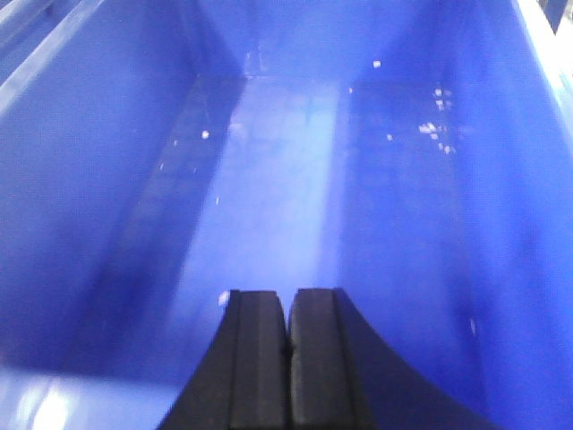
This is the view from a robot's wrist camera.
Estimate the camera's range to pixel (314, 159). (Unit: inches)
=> roughly 18.6 inches
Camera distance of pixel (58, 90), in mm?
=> roughly 315 millimetres
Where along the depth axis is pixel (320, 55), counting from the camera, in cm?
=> roughly 53.7 centimetres
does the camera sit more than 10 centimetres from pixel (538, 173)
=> yep
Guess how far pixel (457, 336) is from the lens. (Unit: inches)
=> roughly 13.4 inches
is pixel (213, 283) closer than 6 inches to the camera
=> nope
